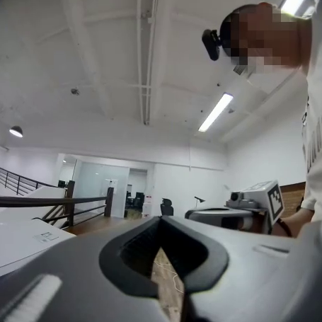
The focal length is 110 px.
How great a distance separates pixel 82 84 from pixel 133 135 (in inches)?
81.83

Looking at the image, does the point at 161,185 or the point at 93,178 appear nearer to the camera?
the point at 161,185

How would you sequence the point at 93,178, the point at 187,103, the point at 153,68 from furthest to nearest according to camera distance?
the point at 93,178
the point at 187,103
the point at 153,68

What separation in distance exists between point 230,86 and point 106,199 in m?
3.898

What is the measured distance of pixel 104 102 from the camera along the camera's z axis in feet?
8.627

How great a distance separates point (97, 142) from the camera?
3.101 meters

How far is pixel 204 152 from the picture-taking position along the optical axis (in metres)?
3.440

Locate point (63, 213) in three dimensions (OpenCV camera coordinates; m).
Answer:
(-2.746, 1.475, 2.162)

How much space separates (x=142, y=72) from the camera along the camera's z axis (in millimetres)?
1851

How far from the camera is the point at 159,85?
206.1 centimetres

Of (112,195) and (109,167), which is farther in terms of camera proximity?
(109,167)

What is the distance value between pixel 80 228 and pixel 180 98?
10.588 feet

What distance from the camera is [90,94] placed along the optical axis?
2433 millimetres

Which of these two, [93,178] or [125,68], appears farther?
[93,178]

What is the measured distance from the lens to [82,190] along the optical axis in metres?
4.266

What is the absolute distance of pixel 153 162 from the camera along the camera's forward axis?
3.193m

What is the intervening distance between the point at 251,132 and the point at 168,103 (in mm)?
2517

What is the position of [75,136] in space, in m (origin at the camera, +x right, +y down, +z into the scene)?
(-2.965, -0.891, 3.044)

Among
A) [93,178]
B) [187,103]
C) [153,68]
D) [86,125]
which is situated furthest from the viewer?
[93,178]

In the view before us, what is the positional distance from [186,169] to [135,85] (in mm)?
2623

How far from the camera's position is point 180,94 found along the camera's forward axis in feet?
7.759

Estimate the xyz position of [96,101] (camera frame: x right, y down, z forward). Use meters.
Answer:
(-1.951, -1.826, 2.683)

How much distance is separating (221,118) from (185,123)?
44.38 inches
